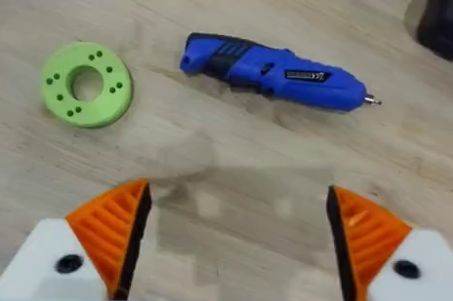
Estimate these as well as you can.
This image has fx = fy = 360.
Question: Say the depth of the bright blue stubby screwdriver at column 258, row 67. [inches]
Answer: 14.6 inches

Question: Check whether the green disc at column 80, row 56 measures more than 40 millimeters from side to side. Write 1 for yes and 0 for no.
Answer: 1

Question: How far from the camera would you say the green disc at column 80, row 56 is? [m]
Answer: 0.367 meters

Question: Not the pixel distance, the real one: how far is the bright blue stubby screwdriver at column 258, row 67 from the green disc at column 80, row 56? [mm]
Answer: 183 millimeters

